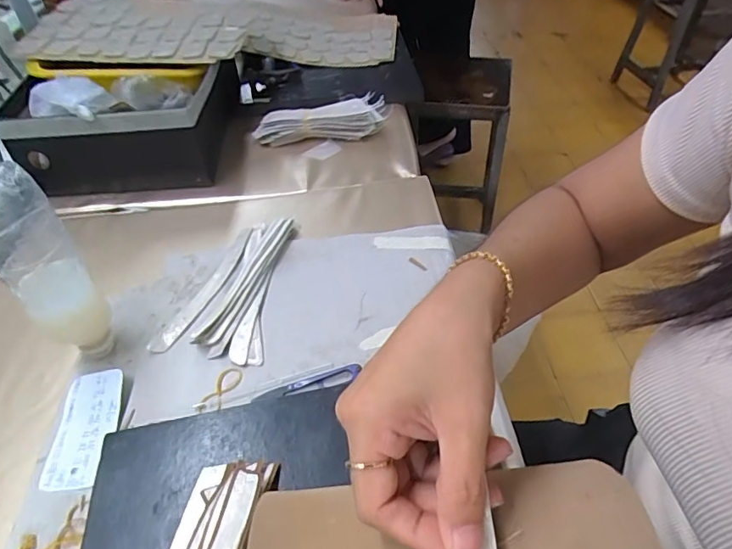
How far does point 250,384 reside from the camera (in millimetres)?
459

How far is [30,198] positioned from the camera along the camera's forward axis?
369 millimetres

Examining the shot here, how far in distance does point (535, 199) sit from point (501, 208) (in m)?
1.488

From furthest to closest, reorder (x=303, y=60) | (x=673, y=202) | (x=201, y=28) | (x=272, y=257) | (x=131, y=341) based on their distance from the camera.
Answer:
(x=303, y=60) > (x=201, y=28) > (x=272, y=257) > (x=131, y=341) > (x=673, y=202)

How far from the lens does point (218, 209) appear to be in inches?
25.68

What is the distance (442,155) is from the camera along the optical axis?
181.6 cm

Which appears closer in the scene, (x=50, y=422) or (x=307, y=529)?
(x=307, y=529)

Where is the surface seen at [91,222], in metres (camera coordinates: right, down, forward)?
(-0.354, -0.067, 0.647)

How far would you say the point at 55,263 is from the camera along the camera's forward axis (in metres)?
0.409

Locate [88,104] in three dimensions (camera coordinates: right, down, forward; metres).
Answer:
(-0.334, -0.204, 0.605)

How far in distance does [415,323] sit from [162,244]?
0.463 metres

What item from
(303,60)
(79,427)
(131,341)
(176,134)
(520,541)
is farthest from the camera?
(303,60)

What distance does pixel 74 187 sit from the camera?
666 mm

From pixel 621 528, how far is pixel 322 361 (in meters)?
0.293

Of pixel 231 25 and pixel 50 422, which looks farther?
pixel 231 25

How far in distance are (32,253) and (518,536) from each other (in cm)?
39.0

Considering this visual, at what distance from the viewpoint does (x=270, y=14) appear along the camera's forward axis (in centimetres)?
95.4

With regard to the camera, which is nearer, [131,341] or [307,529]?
[307,529]

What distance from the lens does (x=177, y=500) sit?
36.9 centimetres

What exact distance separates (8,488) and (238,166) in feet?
1.531

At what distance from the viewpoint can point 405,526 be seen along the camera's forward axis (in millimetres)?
206

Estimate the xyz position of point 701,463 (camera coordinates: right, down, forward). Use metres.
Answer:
(0.155, 0.087, 0.231)

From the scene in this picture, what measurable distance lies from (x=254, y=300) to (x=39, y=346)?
21.7cm
